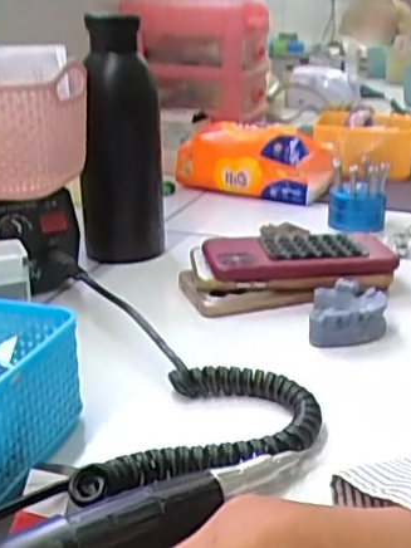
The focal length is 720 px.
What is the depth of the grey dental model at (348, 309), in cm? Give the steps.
Endpoints: (309, 317), (385, 317)
Real size ≈ 5.5 cm
Apparent size = 385 − 309 = 76 px
Distance from the camera = focal length × real size ÷ apparent size = 720 × 5.5 ÷ 76 = 52.1 cm
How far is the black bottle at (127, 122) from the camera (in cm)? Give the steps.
Endpoints: (116, 13), (125, 262)
Real size ≈ 21.4 cm
Apparent size = √((125 − 116)² + (262 − 13)²) = 249 px
Distance from the camera = focal length × real size ÷ apparent size = 720 × 21.4 ÷ 249 = 61.9 cm
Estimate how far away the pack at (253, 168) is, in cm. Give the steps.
Endpoints: (178, 147), (332, 171)
Real size ≈ 18.8 cm
Apparent size = √((332 − 178)² + (171 − 147)²) = 156 px
Distance from the camera = focal length × real size ÷ apparent size = 720 × 18.8 ÷ 156 = 86.8 cm
